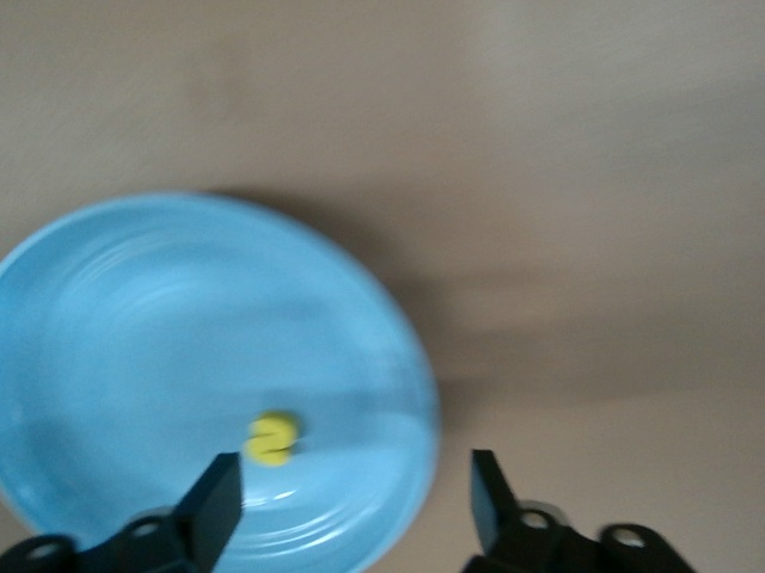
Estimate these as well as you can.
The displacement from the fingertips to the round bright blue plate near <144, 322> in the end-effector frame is 9 cm left, 5 cm up and 4 cm forward.
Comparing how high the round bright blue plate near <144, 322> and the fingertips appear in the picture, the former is higher.
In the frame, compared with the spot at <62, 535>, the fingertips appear higher.
